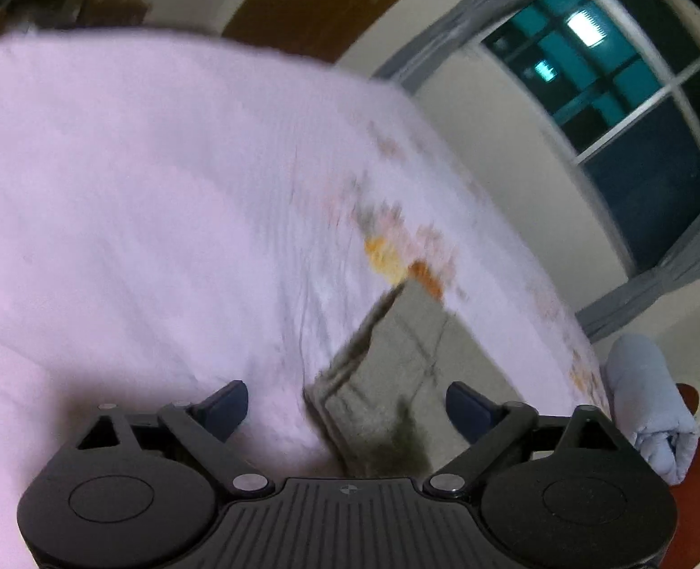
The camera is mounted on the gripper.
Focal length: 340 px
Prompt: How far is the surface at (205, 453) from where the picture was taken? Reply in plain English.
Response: About 0.07 m.

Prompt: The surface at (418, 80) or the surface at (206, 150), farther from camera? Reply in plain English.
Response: That would be the surface at (418, 80).

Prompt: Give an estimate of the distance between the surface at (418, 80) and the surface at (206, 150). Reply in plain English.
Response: Roughly 1.57 m in a straight line.

